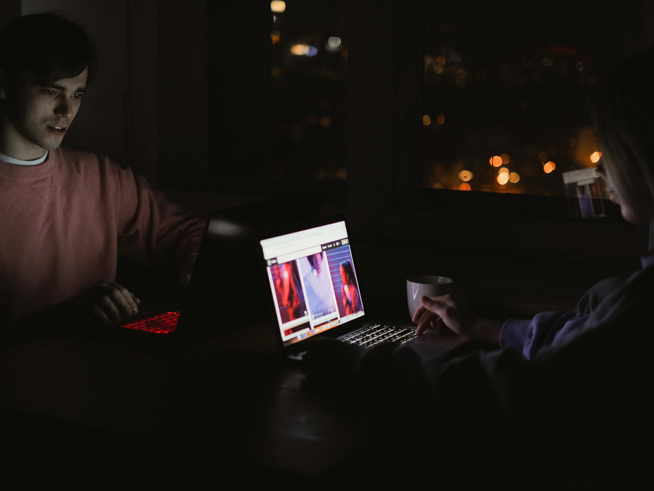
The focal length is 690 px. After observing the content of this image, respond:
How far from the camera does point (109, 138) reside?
2.41 metres

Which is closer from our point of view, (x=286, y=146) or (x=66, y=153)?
(x=66, y=153)

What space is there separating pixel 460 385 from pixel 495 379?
0.17 ft

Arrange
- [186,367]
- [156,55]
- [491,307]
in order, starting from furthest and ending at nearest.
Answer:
[156,55] > [491,307] > [186,367]

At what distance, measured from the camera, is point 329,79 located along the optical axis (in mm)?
2254

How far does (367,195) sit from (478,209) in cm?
34

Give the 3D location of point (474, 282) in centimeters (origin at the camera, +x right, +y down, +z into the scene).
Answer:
(37, 9, 174)

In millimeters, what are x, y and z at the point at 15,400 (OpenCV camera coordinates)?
(-487, 242, 1073)

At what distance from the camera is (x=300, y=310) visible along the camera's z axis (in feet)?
4.40

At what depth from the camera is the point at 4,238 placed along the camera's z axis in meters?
1.71

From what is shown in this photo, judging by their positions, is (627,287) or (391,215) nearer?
(627,287)

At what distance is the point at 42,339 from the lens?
1.39 m

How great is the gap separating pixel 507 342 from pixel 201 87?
1593mm

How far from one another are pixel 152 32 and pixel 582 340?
6.53 ft

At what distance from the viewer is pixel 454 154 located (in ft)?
6.96

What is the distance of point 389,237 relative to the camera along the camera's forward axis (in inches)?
84.1

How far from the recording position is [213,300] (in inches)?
54.6

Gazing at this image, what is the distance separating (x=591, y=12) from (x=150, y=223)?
139cm

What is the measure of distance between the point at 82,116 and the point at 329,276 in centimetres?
129

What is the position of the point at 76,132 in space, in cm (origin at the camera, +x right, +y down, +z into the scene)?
(-83, -38, 228)

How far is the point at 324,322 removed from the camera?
1399 mm

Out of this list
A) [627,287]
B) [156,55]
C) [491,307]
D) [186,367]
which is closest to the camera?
[627,287]

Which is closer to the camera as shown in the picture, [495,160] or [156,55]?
[495,160]
